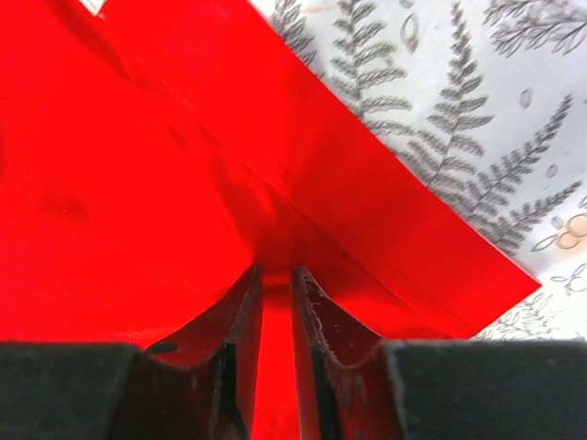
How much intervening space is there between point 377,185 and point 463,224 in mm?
33

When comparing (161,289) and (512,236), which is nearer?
(512,236)

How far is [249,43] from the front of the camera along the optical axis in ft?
0.381

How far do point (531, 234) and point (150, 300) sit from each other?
0.146m

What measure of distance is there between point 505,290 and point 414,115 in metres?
0.074

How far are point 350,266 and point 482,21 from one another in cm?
8.6

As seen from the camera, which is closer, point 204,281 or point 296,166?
point 296,166

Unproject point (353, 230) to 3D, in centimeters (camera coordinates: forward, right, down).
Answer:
(14.0, 2.1, 0.4)

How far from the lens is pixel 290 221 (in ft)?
0.461

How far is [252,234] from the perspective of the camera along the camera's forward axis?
0.145 meters

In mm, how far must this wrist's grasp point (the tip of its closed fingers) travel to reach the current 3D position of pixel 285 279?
6

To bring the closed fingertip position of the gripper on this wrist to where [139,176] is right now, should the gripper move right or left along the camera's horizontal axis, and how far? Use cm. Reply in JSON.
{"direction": "left", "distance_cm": 4.7}

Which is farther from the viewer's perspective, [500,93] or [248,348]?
[500,93]

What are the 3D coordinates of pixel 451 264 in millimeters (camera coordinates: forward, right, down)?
(143, 56, 16)

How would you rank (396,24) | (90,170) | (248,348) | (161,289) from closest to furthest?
(248,348)
(396,24)
(90,170)
(161,289)

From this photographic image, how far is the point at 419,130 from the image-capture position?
12.5cm

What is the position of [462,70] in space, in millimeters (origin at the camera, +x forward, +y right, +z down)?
(117, 49, -43)

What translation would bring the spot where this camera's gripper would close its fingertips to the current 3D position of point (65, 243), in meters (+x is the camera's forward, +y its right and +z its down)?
(0.002, -0.083, -0.011)

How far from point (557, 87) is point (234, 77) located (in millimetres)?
94

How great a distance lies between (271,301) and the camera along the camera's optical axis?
0.518 ft

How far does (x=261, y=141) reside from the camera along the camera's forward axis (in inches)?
5.05

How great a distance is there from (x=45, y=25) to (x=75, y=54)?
11 mm

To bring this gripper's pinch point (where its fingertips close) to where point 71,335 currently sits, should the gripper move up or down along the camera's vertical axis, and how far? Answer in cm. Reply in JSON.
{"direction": "down", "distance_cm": 3.2}

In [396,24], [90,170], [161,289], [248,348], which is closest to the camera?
[248,348]

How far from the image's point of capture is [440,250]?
5.55 inches

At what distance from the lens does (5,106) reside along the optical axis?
128 millimetres

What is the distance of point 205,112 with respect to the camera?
12.6cm
